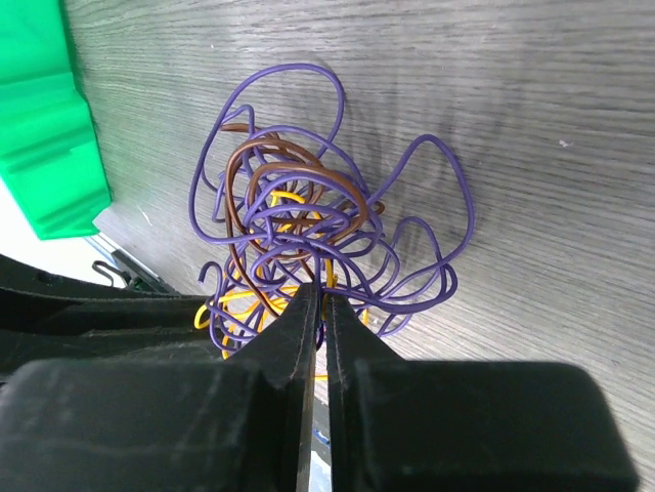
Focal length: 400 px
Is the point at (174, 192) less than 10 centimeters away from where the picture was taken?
no
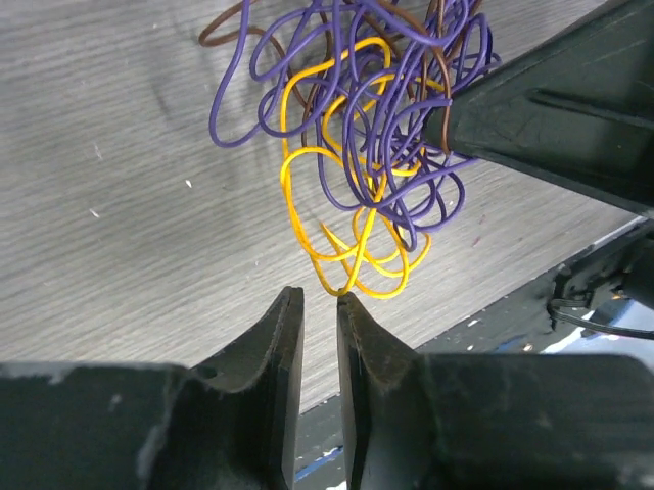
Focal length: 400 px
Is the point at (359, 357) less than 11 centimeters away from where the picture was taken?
yes
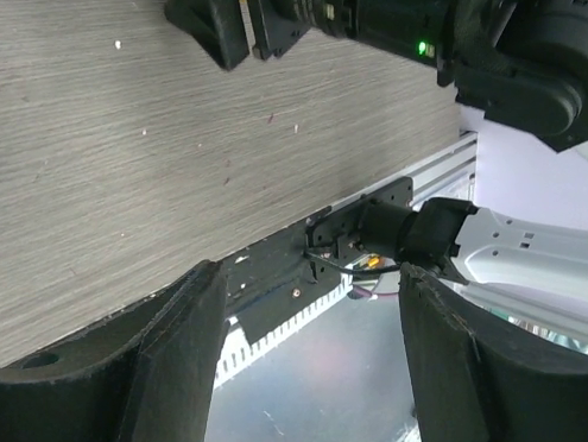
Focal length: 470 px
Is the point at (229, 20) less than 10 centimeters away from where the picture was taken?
no
